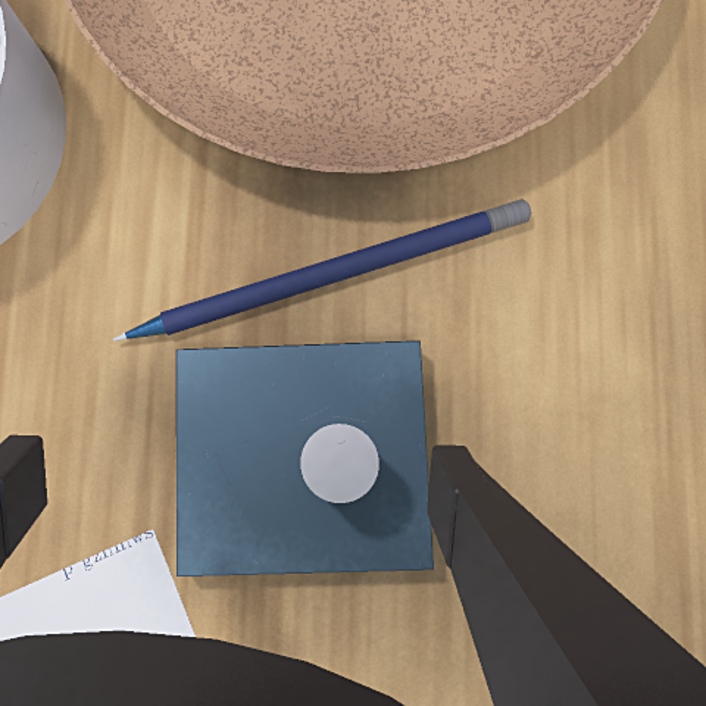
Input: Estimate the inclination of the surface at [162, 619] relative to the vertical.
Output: 90°.
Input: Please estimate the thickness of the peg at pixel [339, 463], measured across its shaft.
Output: 21 mm.
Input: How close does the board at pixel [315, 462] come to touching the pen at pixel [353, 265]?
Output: 8 mm.
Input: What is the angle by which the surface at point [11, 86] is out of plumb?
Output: 0°.
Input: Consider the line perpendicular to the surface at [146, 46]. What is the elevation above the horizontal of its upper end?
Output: 56°.
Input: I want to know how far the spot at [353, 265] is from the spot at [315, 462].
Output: 75 mm.
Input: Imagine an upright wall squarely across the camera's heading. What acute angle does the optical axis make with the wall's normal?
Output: 81°.
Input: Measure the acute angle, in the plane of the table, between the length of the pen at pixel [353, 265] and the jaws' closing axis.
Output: 19°.
